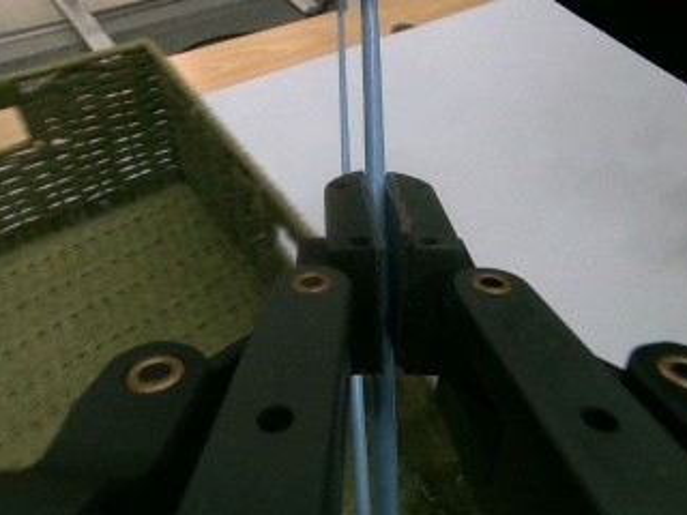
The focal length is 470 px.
The point at [3, 395] lies at roughly 26.9 centimetres from the camera.
Of the point at [477, 112] and the point at [509, 451], the camera is farther from the point at [477, 112].
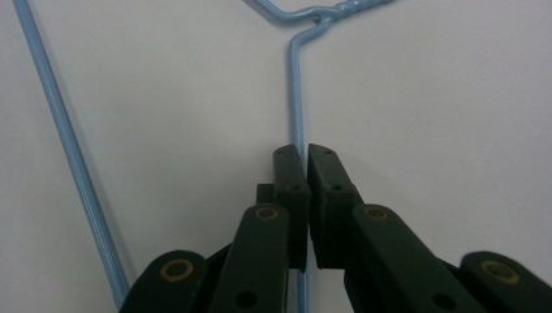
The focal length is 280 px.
The point at [96, 291] lies at roughly 10.7 centimetres from the camera.
